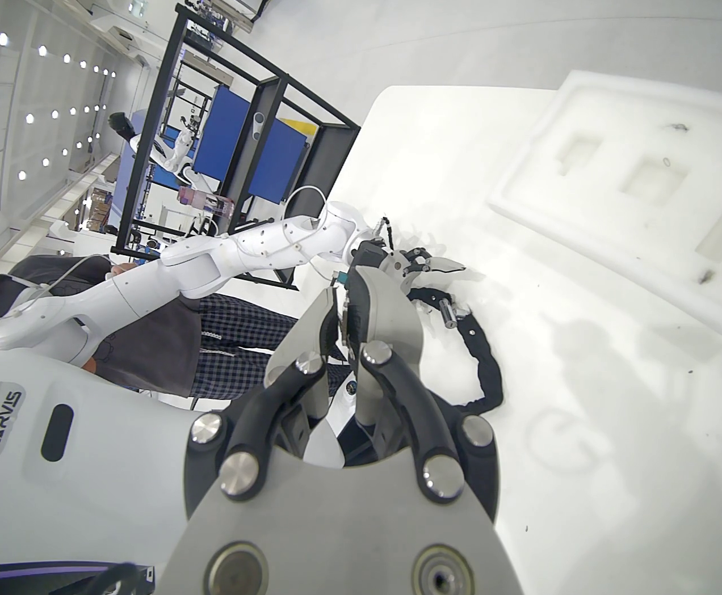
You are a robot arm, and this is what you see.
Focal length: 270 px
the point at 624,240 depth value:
11.0 inches
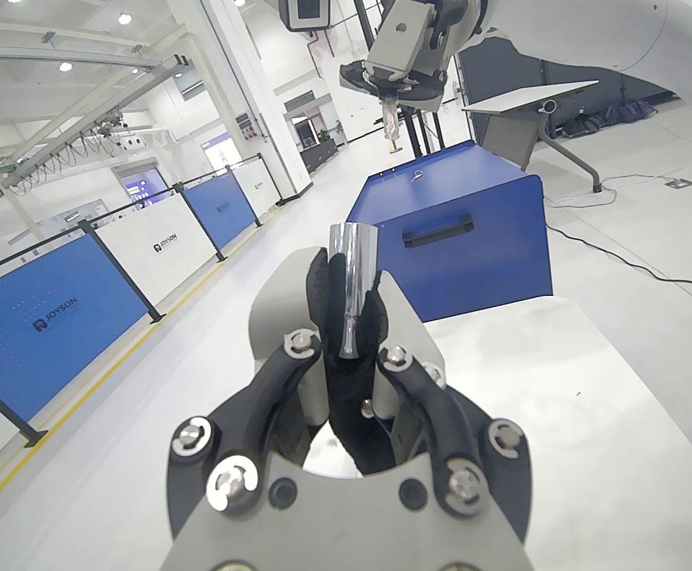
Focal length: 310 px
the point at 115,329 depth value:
114.6 inches
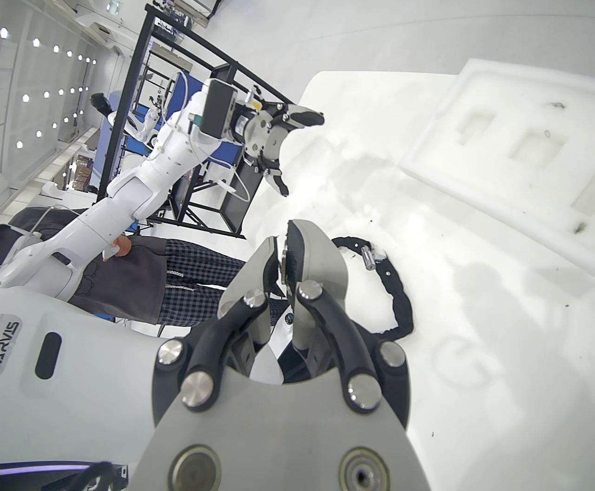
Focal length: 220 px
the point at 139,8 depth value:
171.6 inches
